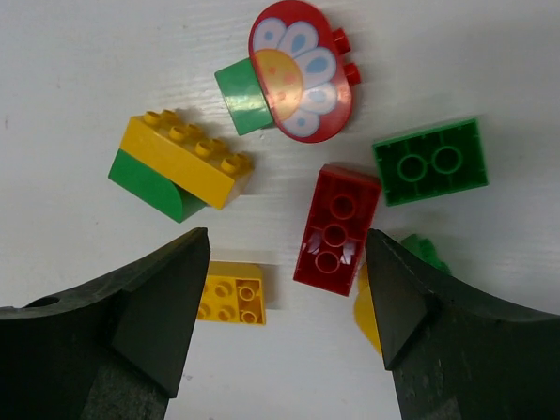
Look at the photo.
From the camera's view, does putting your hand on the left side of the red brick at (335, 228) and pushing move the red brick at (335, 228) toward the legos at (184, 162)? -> no
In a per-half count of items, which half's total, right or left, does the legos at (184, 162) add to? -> left
